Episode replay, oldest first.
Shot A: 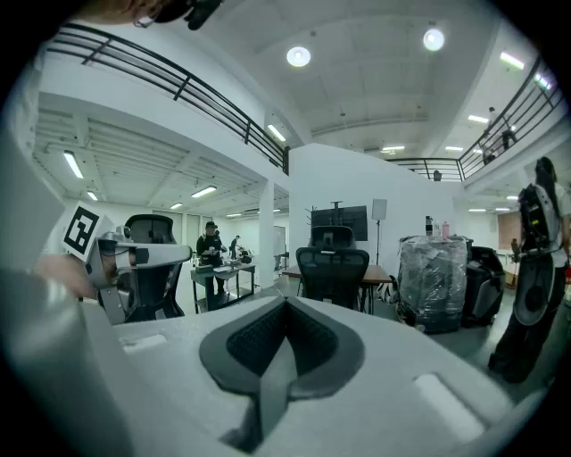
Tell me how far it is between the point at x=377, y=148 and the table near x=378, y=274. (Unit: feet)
25.0
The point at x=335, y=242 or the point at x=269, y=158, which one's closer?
point at x=335, y=242
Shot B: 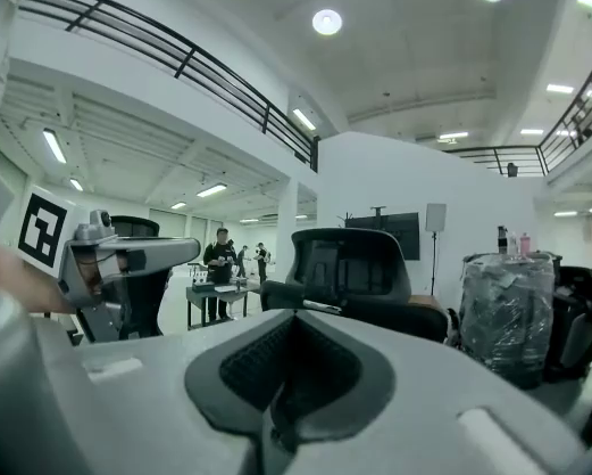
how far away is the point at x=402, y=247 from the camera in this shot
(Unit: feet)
7.3
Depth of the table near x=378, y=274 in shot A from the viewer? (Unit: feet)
3.4
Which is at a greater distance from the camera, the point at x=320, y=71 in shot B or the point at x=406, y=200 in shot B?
point at x=320, y=71 in shot B
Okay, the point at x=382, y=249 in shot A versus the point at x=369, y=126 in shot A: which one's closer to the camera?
point at x=382, y=249 in shot A
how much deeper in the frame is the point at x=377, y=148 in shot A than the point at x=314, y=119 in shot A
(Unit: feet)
2.8
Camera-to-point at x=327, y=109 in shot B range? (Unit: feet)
13.7
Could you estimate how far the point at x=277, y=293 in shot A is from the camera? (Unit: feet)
8.1
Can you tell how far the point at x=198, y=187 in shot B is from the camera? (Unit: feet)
12.4
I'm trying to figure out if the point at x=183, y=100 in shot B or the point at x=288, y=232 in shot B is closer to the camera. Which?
point at x=183, y=100 in shot B
